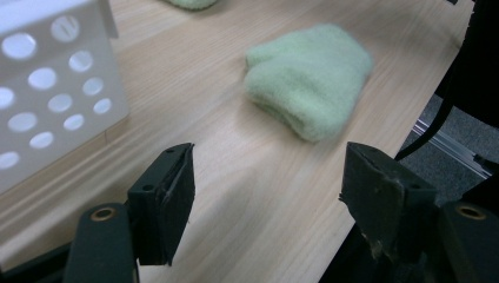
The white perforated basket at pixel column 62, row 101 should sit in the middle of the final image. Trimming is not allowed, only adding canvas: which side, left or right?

Left.

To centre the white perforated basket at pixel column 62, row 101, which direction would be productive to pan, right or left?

Left.

